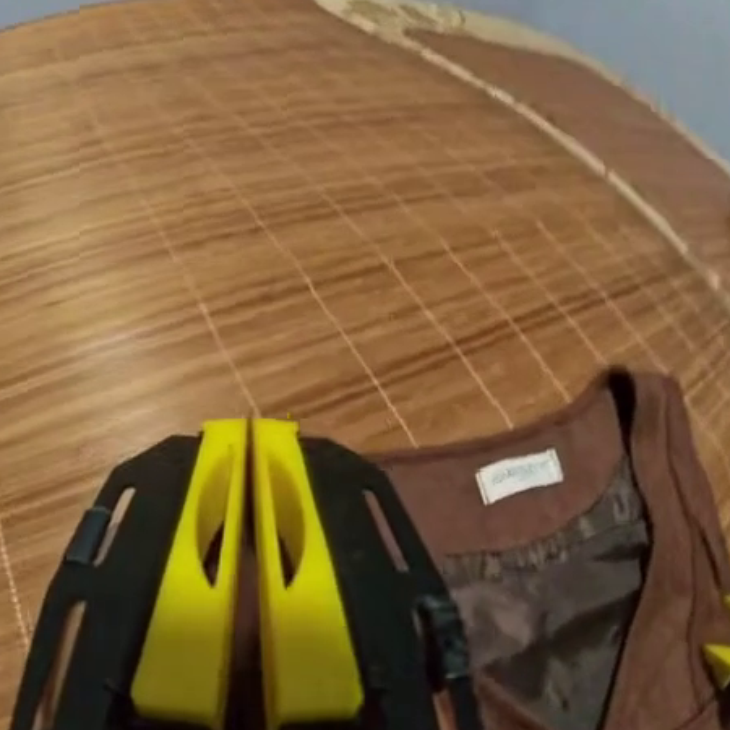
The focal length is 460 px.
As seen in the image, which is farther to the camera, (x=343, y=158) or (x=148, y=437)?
(x=343, y=158)

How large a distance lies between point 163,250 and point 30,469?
0.556 ft

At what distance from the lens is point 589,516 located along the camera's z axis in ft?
0.796

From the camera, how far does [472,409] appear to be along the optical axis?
0.267 m

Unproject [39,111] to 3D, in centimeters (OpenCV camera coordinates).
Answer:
(-33.8, -30.6, 38.7)

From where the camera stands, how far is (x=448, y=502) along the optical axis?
0.225m

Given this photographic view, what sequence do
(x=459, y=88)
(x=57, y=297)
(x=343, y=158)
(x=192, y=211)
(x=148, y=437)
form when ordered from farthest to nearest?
(x=459, y=88), (x=343, y=158), (x=192, y=211), (x=57, y=297), (x=148, y=437)

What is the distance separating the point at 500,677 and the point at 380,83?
63.3 cm

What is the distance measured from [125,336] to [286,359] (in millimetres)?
93

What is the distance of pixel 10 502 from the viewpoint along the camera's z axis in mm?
161

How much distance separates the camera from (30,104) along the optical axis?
1.303 feet

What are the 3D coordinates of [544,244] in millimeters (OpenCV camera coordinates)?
(161, -108, 396)

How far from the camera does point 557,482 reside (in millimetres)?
251

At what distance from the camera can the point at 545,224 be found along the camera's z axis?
1.372ft

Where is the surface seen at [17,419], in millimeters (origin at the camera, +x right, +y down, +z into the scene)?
(-176, 23, 186)

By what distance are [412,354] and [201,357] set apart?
0.124 m

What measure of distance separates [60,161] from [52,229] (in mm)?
110

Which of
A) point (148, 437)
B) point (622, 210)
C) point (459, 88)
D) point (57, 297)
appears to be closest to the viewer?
point (148, 437)

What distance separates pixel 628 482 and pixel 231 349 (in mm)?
255

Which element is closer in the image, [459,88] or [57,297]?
[57,297]

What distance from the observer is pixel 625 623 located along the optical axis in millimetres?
209

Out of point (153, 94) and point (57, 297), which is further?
point (153, 94)

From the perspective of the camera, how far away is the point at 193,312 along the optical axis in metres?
0.256
